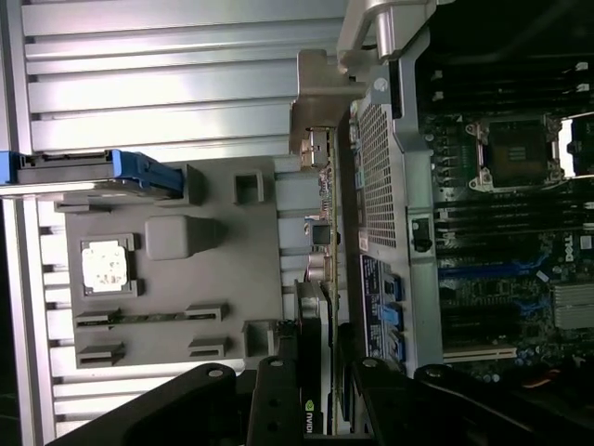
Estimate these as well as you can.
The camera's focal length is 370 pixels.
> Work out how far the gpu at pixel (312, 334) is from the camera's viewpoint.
14.0 cm.
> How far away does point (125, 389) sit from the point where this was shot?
38.6 cm.
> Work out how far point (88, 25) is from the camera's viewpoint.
38.0 cm.
